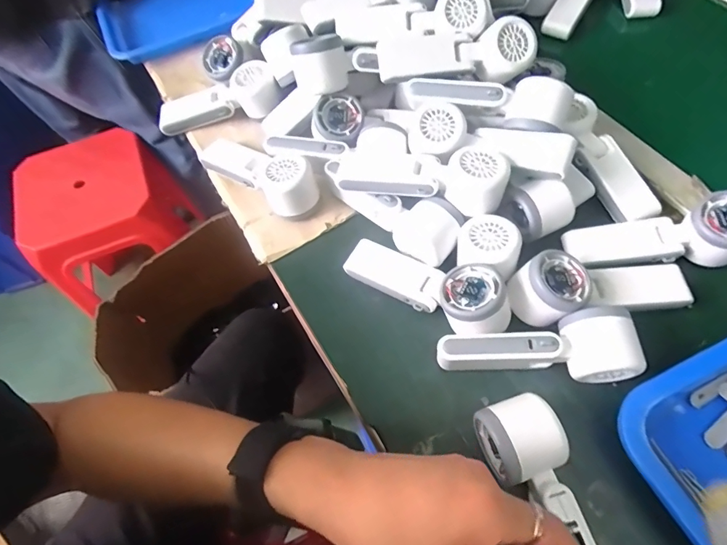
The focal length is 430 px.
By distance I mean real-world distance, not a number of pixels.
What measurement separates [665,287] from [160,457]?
447mm

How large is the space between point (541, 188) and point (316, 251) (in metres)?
0.242

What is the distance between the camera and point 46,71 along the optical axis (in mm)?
837

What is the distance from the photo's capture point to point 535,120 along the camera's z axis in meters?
0.436

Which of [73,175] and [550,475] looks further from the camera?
[73,175]

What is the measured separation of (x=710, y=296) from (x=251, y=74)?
0.589m

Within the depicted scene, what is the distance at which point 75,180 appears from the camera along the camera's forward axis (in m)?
1.026

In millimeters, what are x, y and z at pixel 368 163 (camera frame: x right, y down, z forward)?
(5, -117, 455)

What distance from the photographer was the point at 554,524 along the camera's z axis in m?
0.228

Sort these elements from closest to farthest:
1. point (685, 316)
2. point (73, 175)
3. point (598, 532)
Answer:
point (598, 532) < point (685, 316) < point (73, 175)

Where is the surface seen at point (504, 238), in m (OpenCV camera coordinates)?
(0.132, -0.032, 0.401)

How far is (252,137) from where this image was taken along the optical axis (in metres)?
0.572

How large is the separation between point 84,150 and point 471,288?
108.4 cm

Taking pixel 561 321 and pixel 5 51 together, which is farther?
pixel 5 51

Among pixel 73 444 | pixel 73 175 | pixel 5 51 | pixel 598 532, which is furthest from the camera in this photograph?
pixel 73 175

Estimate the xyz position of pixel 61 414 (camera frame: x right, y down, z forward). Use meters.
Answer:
(-0.222, 0.104, 0.315)

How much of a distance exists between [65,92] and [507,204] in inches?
37.51

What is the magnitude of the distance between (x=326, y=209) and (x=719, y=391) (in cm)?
41.1

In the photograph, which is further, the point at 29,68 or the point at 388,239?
the point at 29,68

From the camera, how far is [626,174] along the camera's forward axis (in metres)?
0.454

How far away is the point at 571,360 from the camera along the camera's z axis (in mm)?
367

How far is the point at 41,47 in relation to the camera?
0.794 metres

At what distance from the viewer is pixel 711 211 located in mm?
405
